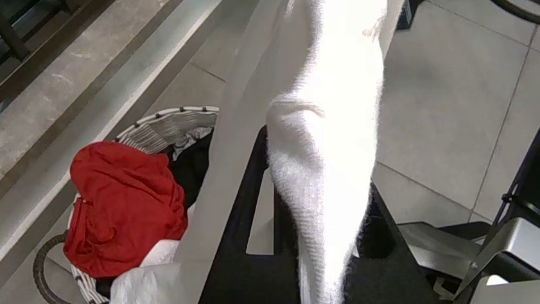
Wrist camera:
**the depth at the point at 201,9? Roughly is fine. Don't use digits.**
One thousand ninety-six millimetres

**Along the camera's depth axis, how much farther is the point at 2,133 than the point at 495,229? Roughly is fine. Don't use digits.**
One hundred seventy-five millimetres

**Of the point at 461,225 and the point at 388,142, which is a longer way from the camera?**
The point at 388,142

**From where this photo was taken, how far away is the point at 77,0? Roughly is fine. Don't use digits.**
Seven hundred ninety-four millimetres

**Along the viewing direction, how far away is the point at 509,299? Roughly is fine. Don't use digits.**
Four hundred forty millimetres

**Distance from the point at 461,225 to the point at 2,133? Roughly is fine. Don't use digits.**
Eight hundred fifty-two millimetres

